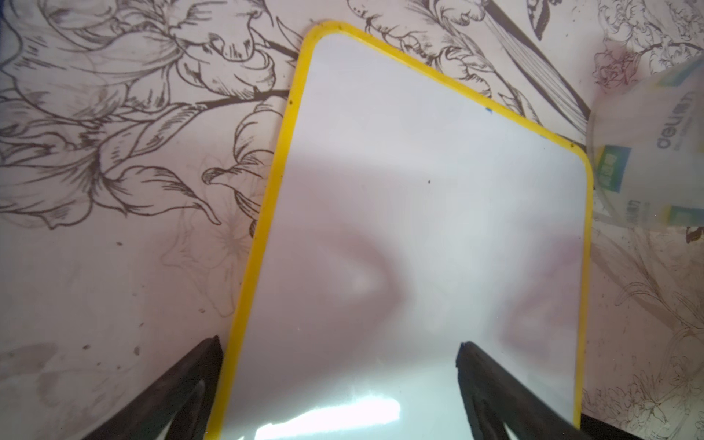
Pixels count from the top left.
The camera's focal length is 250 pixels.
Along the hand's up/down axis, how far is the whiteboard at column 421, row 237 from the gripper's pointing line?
Roughly 2.0 cm up.

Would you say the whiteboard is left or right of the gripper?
For the whiteboard, it's right.

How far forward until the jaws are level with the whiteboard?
Close to 4.8 cm.

